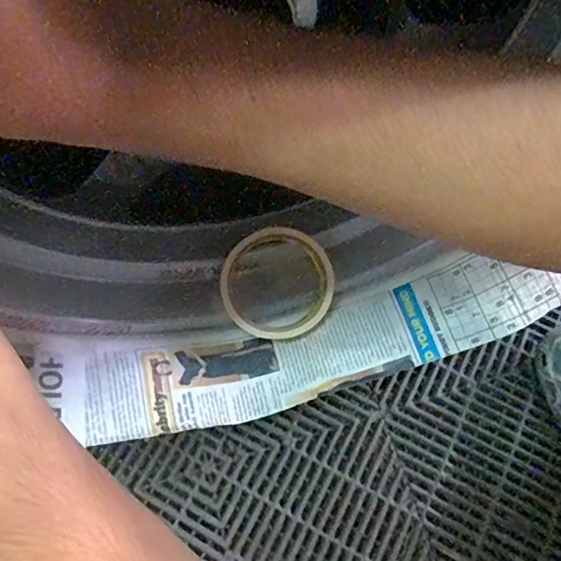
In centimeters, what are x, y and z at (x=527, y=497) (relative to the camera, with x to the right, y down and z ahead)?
(26.0, 22.9, 56.3)

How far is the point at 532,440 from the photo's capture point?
586 millimetres

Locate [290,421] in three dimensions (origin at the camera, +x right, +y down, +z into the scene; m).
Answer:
(0.012, 0.159, 0.601)

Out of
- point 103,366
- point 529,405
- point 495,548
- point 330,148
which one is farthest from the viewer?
point 529,405

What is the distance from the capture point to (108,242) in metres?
0.416

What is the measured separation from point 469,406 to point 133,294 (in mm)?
398

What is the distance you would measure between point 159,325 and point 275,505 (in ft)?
0.833

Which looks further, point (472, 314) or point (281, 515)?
point (281, 515)

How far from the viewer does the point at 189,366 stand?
44.9cm

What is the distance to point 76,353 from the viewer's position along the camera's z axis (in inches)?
15.85

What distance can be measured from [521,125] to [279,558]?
0.501 metres

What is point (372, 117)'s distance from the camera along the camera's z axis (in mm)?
177

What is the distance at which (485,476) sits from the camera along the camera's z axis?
0.572 meters

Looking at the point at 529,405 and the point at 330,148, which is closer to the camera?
the point at 330,148

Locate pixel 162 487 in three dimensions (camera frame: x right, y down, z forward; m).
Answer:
(-0.126, 0.222, 0.570)

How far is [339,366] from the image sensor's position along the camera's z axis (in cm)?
45.2

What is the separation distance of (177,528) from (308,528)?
5.35 inches

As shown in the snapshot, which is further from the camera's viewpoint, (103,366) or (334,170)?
(103,366)

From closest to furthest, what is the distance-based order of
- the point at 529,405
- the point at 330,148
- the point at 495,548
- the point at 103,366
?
the point at 330,148
the point at 103,366
the point at 495,548
the point at 529,405

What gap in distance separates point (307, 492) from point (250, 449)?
7.6 cm

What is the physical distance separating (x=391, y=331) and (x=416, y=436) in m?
0.203

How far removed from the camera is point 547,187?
0.187 m

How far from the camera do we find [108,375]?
41.2cm
